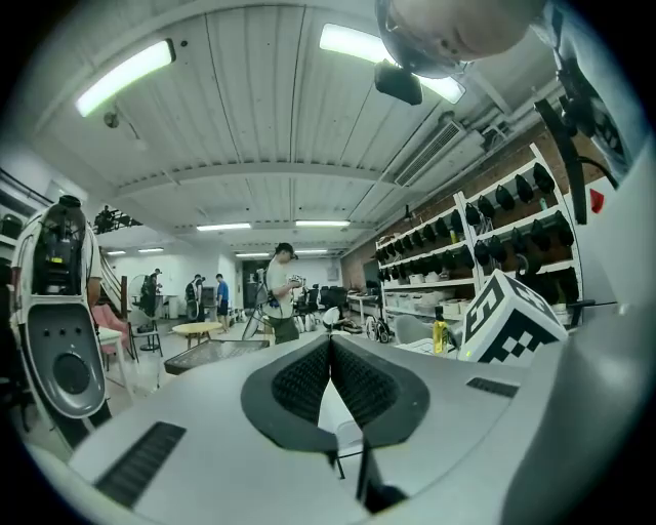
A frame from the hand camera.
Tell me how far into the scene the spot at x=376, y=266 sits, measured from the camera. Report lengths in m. 4.025 m
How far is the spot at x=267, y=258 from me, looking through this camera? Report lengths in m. 5.560 m
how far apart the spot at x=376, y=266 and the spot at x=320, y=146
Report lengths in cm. 312.0 cm
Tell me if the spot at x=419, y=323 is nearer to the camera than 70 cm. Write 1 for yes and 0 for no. 0
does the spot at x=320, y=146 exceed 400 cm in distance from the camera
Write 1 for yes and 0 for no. 0
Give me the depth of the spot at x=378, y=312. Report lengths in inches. 162.0 in
